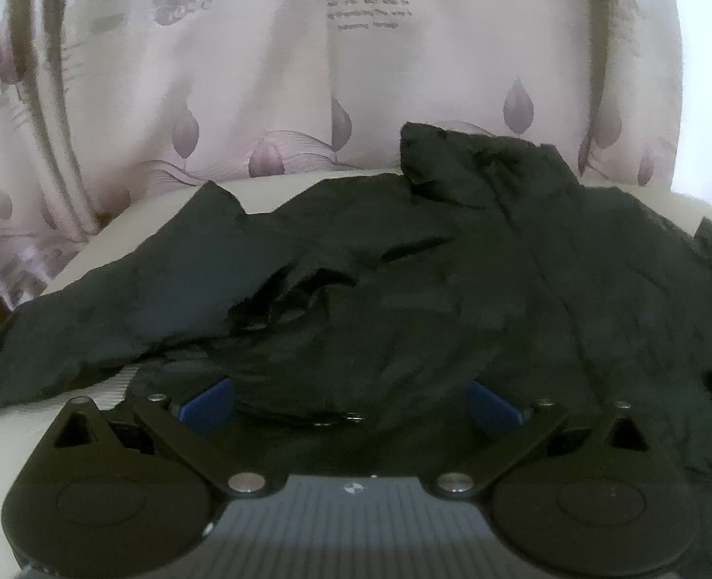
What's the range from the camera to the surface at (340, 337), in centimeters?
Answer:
approx. 22.3 centimeters
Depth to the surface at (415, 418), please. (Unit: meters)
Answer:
approx. 0.172 meters
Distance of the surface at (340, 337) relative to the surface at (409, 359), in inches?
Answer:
approx. 1.8 inches
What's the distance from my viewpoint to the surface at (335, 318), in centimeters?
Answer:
approx. 23.8 centimeters
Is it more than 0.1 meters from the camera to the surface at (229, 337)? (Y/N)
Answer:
Y
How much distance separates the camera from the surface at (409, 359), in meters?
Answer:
approx. 0.203 meters
